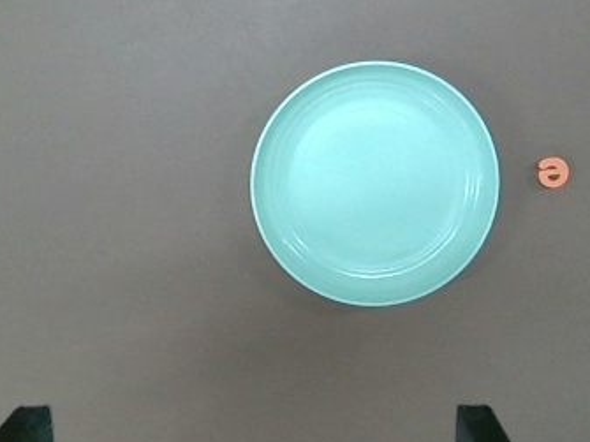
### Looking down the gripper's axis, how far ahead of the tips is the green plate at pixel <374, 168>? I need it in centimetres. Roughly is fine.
About 40 cm, forward only.

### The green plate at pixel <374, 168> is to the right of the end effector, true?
yes

